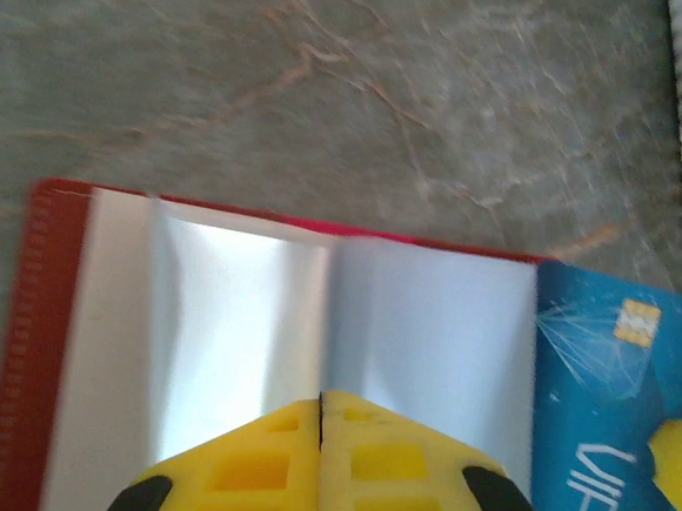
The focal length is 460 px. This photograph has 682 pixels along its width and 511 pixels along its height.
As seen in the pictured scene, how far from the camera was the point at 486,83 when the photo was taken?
0.163 metres

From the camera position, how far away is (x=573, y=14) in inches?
7.30

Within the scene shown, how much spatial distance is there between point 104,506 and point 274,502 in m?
0.070

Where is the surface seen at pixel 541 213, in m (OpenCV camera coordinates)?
(0.072, -0.015, 0.168)

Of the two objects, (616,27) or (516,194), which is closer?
(516,194)

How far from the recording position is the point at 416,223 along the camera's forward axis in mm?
145

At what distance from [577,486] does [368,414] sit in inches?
3.10

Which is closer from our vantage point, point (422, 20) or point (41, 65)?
point (41, 65)

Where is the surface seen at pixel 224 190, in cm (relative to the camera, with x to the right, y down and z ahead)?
(-3.1, -1.7, 12.1)

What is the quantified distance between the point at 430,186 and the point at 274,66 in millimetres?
60

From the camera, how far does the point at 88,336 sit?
0.105 metres

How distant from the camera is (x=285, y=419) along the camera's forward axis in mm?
80

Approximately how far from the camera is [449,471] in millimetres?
63

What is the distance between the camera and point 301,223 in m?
0.129

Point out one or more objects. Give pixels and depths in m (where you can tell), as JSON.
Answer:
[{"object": "blue card", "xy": [612, 363], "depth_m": 0.125}, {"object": "slick clear pockets", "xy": [247, 316]}]

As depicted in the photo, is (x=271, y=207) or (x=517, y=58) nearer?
(x=271, y=207)

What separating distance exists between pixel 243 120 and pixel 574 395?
0.382 ft

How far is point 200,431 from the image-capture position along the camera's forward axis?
0.369ft
